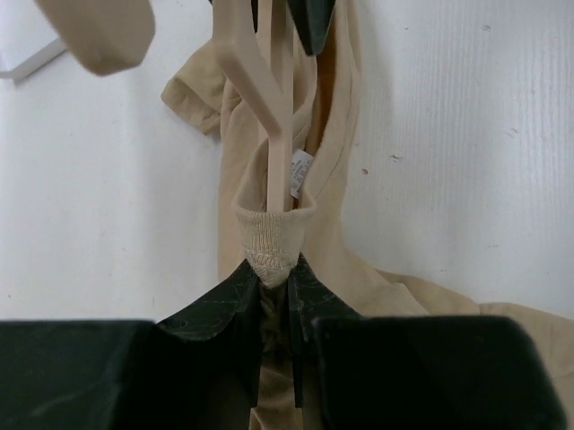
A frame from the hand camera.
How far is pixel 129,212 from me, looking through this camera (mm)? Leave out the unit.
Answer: 383
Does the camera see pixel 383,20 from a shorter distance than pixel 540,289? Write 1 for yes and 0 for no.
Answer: 0
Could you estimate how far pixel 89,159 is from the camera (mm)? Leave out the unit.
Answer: 404
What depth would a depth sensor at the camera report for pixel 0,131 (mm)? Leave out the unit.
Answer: 456
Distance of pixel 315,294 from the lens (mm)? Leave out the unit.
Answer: 94
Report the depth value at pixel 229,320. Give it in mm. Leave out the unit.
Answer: 76
